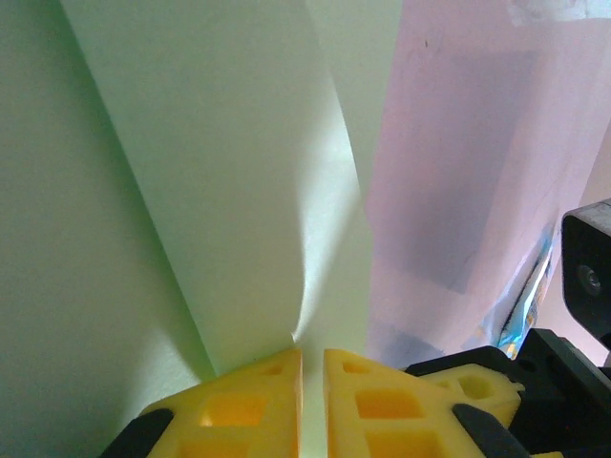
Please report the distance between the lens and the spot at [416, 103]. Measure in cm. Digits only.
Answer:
11.3
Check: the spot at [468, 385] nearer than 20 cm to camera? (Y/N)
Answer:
Y
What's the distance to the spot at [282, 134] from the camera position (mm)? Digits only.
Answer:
70
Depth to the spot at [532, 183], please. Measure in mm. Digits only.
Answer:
261
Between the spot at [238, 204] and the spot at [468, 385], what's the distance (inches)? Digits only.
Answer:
4.4
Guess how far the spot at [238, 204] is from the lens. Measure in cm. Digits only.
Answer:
6.7
